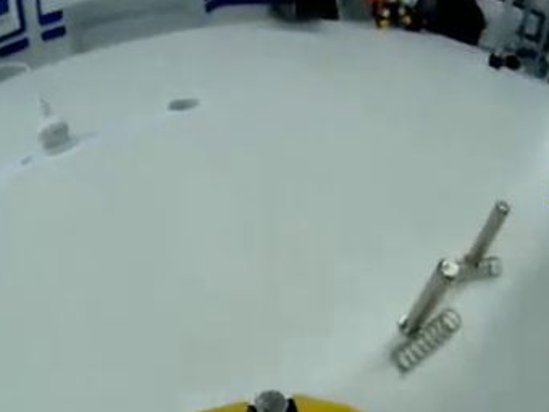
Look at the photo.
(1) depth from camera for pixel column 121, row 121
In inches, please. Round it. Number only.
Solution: 15
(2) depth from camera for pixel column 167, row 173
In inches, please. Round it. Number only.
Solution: 12
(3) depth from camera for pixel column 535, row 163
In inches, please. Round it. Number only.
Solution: 15
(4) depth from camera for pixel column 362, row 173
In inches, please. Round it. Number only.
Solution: 12
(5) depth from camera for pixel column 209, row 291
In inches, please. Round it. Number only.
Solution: 8
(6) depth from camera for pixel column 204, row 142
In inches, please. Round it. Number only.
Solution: 14
